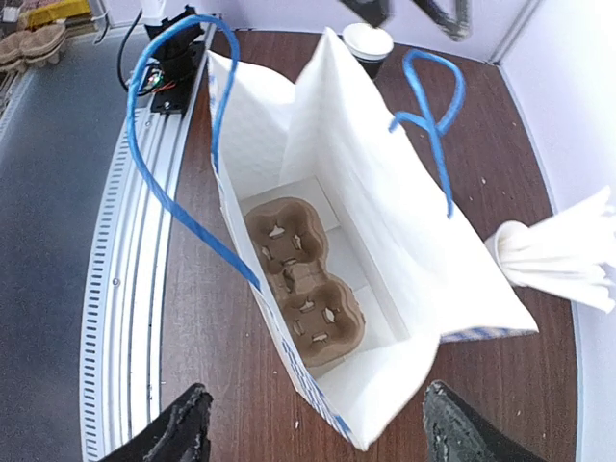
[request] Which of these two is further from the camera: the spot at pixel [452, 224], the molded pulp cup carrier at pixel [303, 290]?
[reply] The molded pulp cup carrier at pixel [303, 290].
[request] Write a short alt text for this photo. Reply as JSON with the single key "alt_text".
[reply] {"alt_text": "An open white bag with blue handles on a dark wooden surface, with a brown molded tray inside"}
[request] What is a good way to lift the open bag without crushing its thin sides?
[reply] Lift it by both handles
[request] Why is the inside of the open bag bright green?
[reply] It isn't green; it's white
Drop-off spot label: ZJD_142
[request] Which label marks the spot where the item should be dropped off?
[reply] The drop-off spot is labelled ZJD_142.
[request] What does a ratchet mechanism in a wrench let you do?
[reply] Turn a fastener without repositioning the wrench
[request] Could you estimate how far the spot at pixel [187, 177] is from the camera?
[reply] Approx. 47.6 cm.
